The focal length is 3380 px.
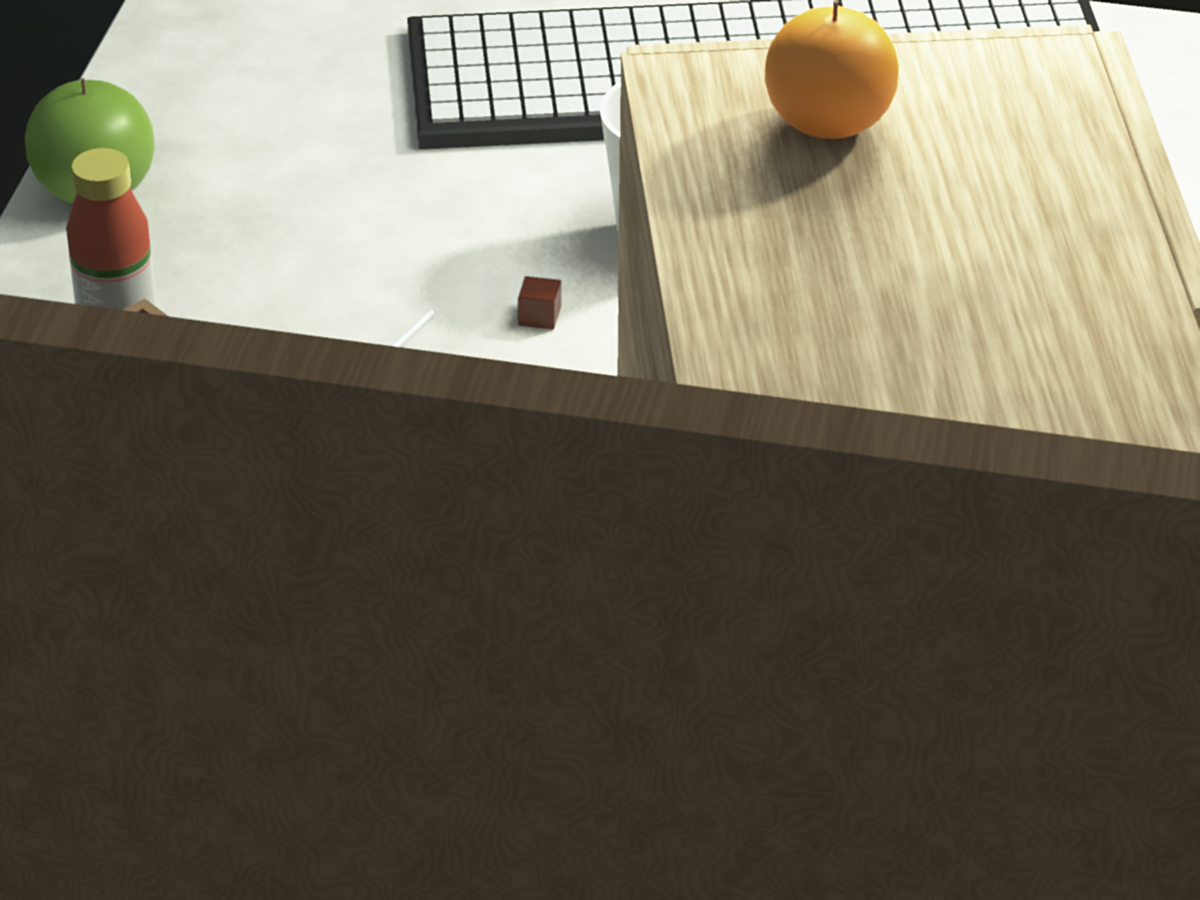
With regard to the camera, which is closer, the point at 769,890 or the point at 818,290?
the point at 769,890

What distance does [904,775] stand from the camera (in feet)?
3.304

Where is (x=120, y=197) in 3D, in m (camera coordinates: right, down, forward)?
(-0.256, -0.135, 1.806)

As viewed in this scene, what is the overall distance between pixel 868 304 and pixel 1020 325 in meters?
0.067

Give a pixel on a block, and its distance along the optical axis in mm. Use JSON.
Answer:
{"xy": [539, 302], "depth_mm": 1901}

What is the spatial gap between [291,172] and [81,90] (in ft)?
0.451

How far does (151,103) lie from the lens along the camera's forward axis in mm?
2082

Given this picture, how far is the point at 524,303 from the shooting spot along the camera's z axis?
1.903 metres

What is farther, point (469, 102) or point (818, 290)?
point (469, 102)

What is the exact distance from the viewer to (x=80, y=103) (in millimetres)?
1961

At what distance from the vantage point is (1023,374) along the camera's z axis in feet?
4.749

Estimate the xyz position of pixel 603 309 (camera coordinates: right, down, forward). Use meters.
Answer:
(0.002, -0.080, 1.927)

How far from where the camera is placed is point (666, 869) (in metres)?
1.054

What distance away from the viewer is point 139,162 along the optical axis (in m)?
1.973

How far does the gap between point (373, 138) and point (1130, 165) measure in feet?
2.048

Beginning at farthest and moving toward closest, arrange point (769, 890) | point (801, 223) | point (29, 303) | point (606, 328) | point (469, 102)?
point (469, 102) → point (606, 328) → point (801, 223) → point (769, 890) → point (29, 303)

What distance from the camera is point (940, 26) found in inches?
83.65

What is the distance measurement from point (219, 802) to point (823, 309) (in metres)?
0.492
